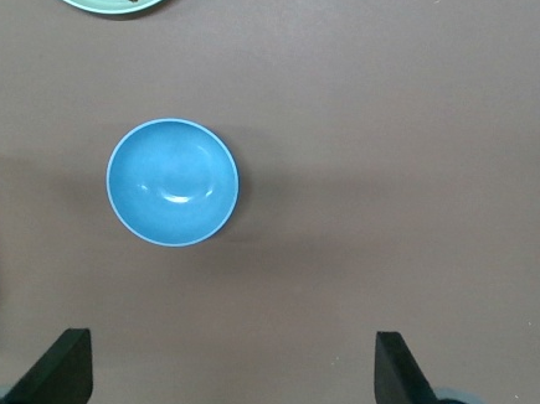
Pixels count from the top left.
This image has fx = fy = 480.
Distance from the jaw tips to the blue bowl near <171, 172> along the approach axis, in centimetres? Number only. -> 37.4
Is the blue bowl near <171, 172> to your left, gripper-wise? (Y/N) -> Y.
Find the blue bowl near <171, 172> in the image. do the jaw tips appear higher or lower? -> Lower.
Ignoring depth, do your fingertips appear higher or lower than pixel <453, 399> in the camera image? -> Higher.
